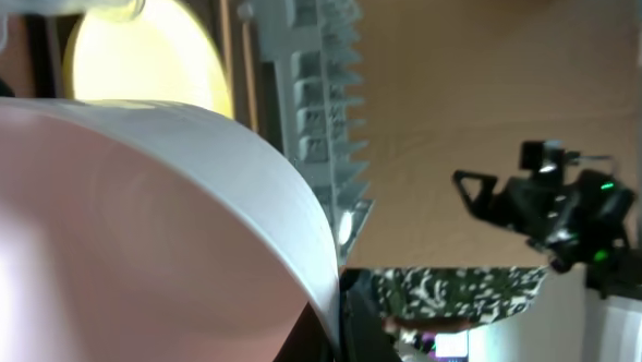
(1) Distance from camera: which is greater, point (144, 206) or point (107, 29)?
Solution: point (107, 29)
